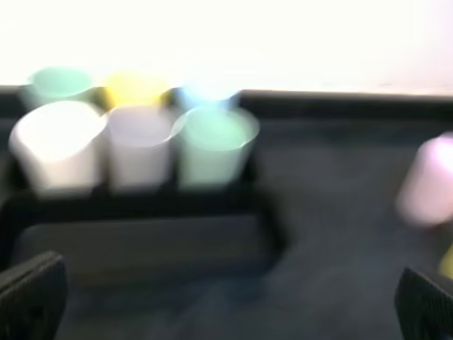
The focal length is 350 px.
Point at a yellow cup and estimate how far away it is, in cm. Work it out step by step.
Location: (133, 88)
Edges: (104, 91), (168, 87)
Span in pixels = sqrt((168 - 104)^2 + (91 - 87)^2) = 64 px
Actual span ≈ 7.7 cm
Depth = focal length * actual span / span in pixels = 350 * 7.7 / 64 = 42.1 cm
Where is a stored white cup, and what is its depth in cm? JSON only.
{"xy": [57, 124], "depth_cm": 36.1}
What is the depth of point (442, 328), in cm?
7.7
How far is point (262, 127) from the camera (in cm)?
54.8
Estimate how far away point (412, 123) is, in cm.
62.3
